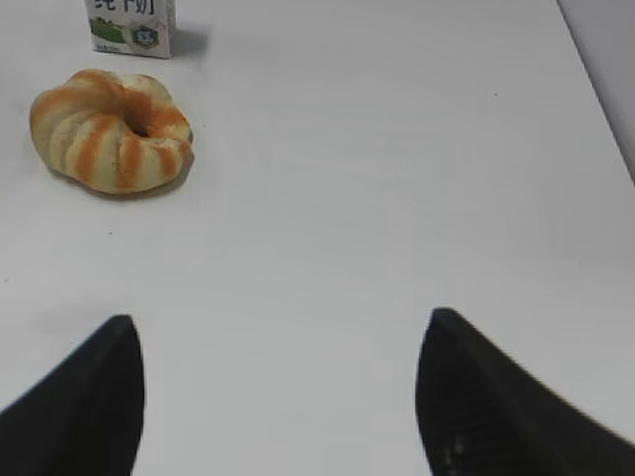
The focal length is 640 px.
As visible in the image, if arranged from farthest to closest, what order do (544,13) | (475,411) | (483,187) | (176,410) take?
(544,13) → (483,187) → (176,410) → (475,411)

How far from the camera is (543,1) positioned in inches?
25.16

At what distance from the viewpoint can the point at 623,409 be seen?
372 millimetres

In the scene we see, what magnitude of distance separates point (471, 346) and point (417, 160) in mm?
395

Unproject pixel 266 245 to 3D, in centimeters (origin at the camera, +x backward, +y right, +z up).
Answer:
(-43.0, -3.5, -0.5)

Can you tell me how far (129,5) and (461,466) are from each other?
1.593 feet

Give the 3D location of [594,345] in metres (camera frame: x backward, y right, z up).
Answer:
(-0.397, 0.167, -0.065)

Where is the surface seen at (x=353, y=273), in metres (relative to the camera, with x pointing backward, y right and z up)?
(-0.419, 0.023, -0.023)

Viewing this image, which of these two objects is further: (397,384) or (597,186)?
(597,186)

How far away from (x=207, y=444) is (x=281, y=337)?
0.08m

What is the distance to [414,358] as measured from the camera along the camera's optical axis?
383 millimetres

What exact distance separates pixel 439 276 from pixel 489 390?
33.5 cm

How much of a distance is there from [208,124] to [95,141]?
0.11m

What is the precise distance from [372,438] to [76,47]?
414 millimetres

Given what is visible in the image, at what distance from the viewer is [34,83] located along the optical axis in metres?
0.52

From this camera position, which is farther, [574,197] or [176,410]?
[574,197]

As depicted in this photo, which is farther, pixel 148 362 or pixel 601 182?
pixel 601 182

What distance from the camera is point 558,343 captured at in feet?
1.30

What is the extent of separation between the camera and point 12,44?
0.55 meters

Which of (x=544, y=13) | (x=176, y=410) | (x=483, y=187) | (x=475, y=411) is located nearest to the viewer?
(x=475, y=411)

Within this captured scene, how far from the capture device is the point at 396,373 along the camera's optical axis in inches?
14.79

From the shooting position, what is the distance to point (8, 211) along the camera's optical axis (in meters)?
0.44

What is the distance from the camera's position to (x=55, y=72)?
0.53 m
